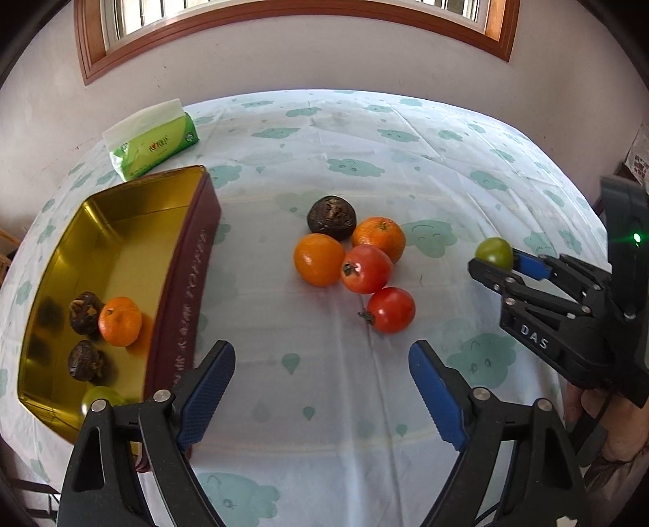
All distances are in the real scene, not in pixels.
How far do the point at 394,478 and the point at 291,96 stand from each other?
2.028ft

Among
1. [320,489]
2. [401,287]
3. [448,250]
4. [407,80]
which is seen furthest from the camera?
[407,80]

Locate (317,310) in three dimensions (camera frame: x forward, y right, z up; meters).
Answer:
(0.173, -0.004, -0.024)

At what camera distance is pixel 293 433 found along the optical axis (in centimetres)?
12.7

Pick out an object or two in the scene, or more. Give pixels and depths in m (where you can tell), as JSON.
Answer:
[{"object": "dark brown fruit", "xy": [332, 216], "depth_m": 0.193}, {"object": "toffee tin", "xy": [185, 264], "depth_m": 0.148}, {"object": "green tomato", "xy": [101, 392]}, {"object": "green tissue pack", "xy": [151, 142], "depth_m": 0.257}]

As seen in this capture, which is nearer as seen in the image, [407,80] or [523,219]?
[523,219]

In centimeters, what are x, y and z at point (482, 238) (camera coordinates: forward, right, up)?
(21.8, 16.4, 3.8)

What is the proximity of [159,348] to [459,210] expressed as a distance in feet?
0.961

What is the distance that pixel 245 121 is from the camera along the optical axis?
35.8cm

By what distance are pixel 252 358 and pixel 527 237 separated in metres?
0.317

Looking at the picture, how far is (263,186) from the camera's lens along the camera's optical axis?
249mm

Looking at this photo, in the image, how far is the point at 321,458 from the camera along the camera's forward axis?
11.9cm

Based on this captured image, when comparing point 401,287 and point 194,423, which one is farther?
point 401,287

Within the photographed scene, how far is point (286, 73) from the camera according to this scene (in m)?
0.576

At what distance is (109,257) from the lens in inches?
7.65

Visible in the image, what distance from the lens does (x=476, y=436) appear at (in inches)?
1.93

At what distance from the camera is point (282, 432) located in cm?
12.7

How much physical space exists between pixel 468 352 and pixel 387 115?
425 mm
